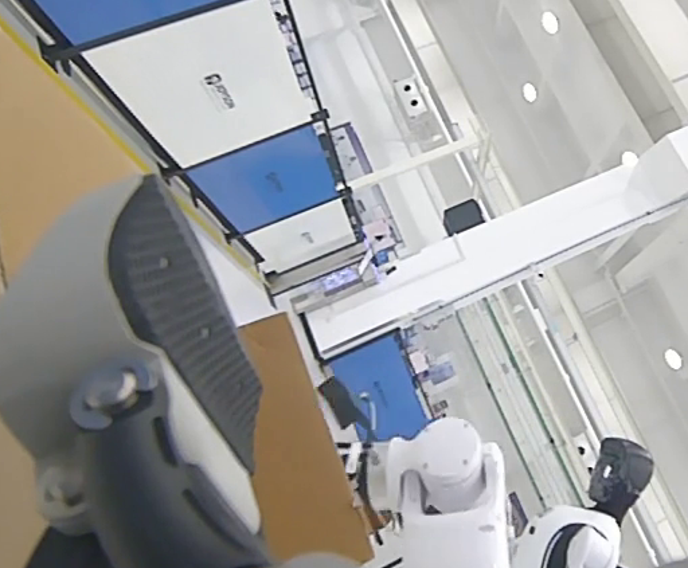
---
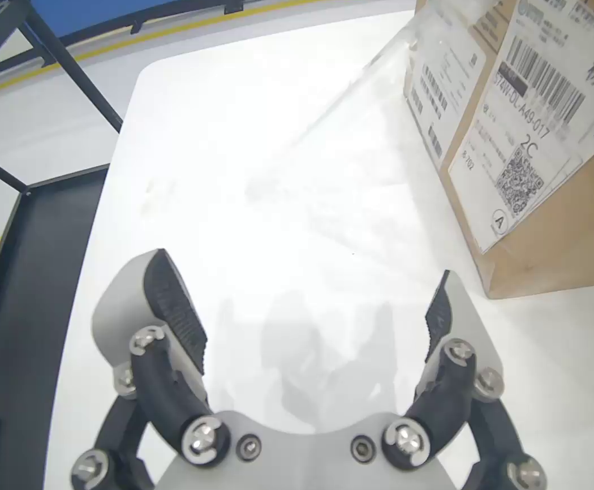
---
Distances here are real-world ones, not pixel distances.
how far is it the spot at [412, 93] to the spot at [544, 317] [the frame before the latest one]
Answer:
Straight line: 333 cm.
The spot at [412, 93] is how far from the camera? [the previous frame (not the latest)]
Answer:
792 cm.
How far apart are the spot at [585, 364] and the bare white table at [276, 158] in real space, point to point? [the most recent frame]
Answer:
Somewhere around 29 cm.
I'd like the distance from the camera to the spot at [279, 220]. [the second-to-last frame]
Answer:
Around 552 cm.
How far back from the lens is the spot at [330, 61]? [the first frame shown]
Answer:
Roughly 747 cm from the viewpoint.
